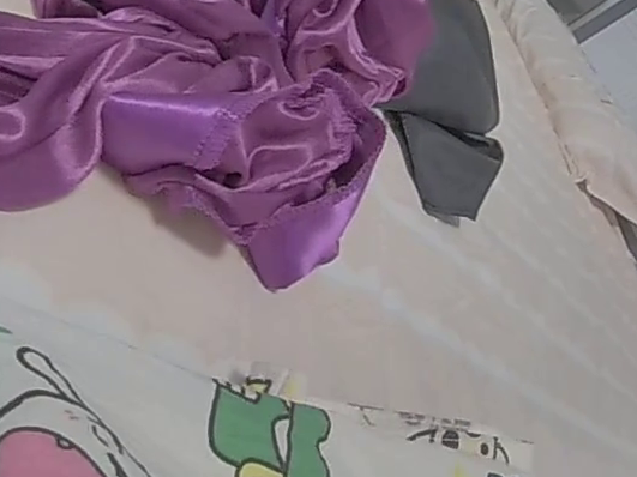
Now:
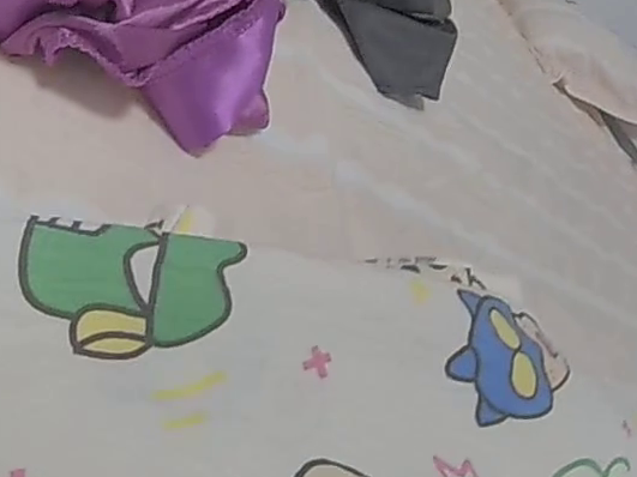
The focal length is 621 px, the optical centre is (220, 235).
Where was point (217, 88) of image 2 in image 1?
[306, 244]
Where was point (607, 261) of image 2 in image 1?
[597, 377]
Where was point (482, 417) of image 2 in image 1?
out of view
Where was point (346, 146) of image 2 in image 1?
[391, 273]
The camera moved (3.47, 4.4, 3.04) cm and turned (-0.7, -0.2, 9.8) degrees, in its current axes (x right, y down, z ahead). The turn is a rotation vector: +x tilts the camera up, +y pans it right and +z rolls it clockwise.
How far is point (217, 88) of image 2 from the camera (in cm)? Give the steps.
Match in image 1: (306, 244)
Lens distortion: small
Corrected for the turn = (306, 244) rotated by (0.7, 0.2, -9.8) degrees = (308, 221)
Shift in y = 221 − 88 = 133 px
Pixels from centre = 221 − 235 = -14 px
Depth = (focal length × move down − pixels from centre × move ahead) ÷ shift = (621 × 4.4 − (-14) × 3.04) ÷ 133 = (2732.4 − (-42.56)) ÷ 133 = 2774.96 ÷ 133 = 20.9 cm
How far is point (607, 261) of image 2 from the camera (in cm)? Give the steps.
Match in image 1: (597, 377)
Lens distortion: too large to triangulate
Estimated depth ≈ 52.2 cm
